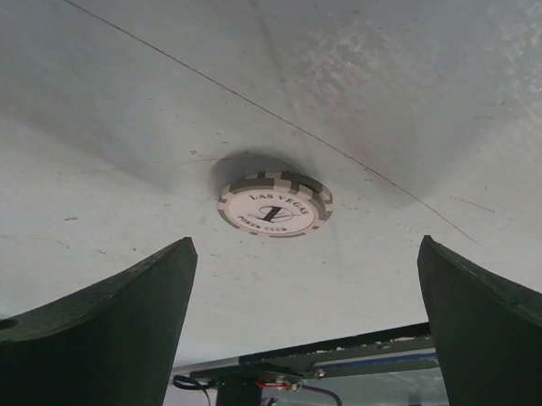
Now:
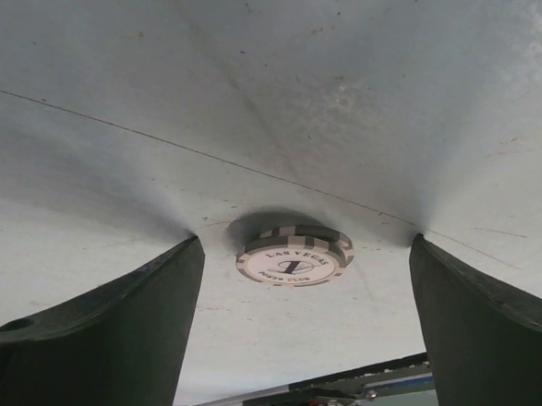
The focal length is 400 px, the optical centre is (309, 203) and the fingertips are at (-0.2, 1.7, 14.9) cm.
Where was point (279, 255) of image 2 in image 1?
[262, 197]
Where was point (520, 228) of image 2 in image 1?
[490, 201]
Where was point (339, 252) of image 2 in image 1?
[321, 202]
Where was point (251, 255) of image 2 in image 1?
[235, 194]
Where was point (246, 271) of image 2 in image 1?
[226, 214]
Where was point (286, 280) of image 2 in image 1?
[263, 229]
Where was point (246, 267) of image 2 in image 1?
[226, 208]
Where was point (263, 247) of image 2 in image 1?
[249, 187]
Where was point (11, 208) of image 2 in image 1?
out of view
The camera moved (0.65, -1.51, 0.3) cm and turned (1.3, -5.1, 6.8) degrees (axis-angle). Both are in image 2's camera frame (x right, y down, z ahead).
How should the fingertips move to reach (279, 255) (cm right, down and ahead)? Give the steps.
Match in image 1: (262, 197)
Lens distortion: small
Without the rotation = (262, 197) rotated by (-1.3, 5.1, -6.8) degrees = (298, 210)
Shift in y = 210 - 255 = -45 px
Pixels from centre = 210 - 203 = 7 px
Depth = (focal length * move down - pixels from centre * move ahead) / shift = (400 * (-1.51) - 7 * 0.3) / (-45) = (-604 - 2.1) / (-45) = -606.1 / (-45) = 13.5 cm
Right of the camera = (x - centre x) * depth / focal length = (279 - 309) * 13.5 / 400 = -1.0 cm
Down from the camera = (y - centre y) * depth / focal length = (255 - 203) * 13.5 / 400 = 1.8 cm
Offset = (right, down, depth) - fingertips = (-1.0, 1.8, 13.5) - (-0.2, 1.7, 14.9) = (-0.8, 0.1, -1.4) cm
Between the fingers? maybe
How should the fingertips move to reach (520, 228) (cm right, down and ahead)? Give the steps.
Match in image 1: (490, 201)
Lens distortion: small
Without the rotation = (490, 201) rotated by (-1.3, 5.1, -6.8) degrees = (534, 186)
Shift in y = 186 - 228 = -42 px
Pixels from centre = 186 - 203 = -17 px
Depth = (focal length * move down - pixels from centre * move ahead) / shift = (400 * (-1.51) - (-17) * 0.3) / (-42) = (-604 - (-5.1)) / (-42) = -598.9 / (-42) = 14.3 cm
Right of the camera = (x - centre x) * depth / focal length = (520 - 309) * 14.3 / 400 = 7.5 cm
Down from the camera = (y - centre y) * depth / focal length = (228 - 203) * 14.3 / 400 = 0.9 cm
Offset = (right, down, depth) - fingertips = (7.5, 0.9, 14.3) - (-0.2, 1.7, 14.9) = (7.7, -0.8, -0.6) cm
Between the fingers? no
